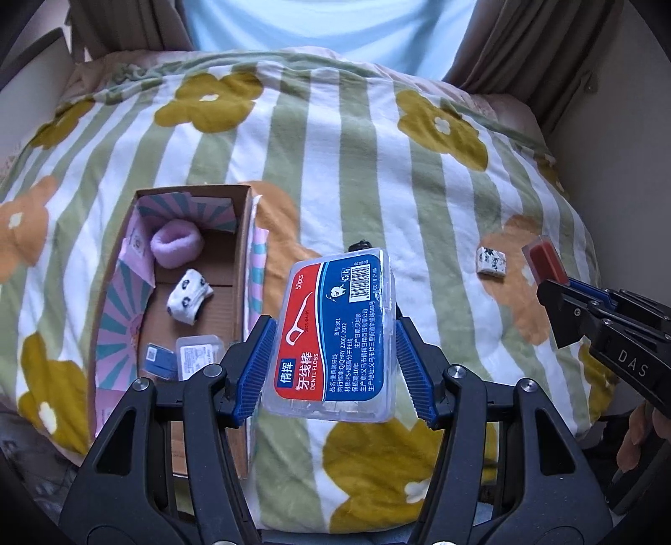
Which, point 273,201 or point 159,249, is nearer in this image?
point 159,249

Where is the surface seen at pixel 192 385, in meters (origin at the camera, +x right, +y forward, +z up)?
(-0.045, 0.067, -0.040)

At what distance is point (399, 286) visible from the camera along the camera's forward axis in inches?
15.04

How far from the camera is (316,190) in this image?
0.43 metres

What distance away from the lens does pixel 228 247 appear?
1.198 ft

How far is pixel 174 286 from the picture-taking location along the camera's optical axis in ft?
1.08

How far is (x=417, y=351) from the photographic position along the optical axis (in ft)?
0.29

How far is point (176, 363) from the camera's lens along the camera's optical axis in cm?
26.2

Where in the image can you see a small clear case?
[198, 356]

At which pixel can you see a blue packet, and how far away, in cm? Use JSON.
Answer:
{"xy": [159, 361], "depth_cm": 24.9}

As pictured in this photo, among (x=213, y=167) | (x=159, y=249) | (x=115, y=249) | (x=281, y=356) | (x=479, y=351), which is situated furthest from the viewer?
(x=213, y=167)

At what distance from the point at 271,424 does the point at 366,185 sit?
1.314 feet

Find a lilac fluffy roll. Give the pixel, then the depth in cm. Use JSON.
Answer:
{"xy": [176, 242], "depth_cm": 31.0}

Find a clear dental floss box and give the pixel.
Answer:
(337,335)

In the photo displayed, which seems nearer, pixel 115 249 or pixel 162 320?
pixel 115 249

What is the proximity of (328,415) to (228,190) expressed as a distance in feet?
0.96

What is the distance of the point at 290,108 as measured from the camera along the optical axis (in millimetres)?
468

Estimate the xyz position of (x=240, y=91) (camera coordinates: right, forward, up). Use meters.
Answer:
(-0.226, 0.499, 0.408)

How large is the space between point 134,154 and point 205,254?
296 mm

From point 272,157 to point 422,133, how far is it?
328mm

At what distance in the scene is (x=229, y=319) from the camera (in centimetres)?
32.6
